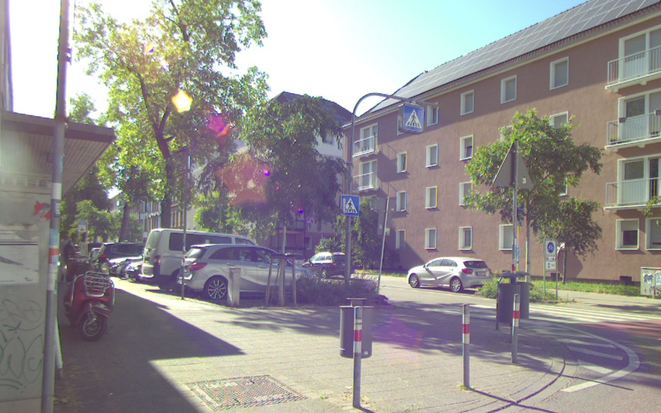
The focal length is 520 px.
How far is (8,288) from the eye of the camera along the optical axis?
368 centimetres

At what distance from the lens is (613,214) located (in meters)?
24.6

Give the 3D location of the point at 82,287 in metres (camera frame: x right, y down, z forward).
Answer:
(-3.52, 1.11, 7.32)

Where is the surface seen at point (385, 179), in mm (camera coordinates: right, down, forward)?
(4232, -1983, 40401)

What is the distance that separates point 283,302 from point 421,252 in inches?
961

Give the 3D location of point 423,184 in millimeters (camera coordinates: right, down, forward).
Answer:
(6548, -1439, 36489)

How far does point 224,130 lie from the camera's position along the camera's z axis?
21179 mm

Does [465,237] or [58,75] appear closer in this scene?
[58,75]

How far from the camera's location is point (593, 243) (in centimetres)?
2336

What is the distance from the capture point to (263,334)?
313 inches

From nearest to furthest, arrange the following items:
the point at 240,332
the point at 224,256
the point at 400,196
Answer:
the point at 240,332, the point at 224,256, the point at 400,196

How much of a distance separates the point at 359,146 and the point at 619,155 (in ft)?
74.1

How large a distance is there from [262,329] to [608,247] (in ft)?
71.9

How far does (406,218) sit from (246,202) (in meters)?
25.1

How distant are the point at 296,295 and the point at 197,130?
12712 millimetres

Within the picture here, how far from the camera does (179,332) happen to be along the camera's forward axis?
7715mm

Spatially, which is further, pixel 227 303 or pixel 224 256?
pixel 224 256

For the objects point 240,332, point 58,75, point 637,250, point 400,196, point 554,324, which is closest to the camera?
point 58,75

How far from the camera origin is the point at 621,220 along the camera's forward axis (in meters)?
24.6

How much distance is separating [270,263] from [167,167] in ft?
36.4

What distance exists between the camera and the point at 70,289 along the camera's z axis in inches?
284

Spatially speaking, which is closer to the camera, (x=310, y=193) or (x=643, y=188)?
(x=310, y=193)

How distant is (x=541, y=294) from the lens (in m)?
17.7
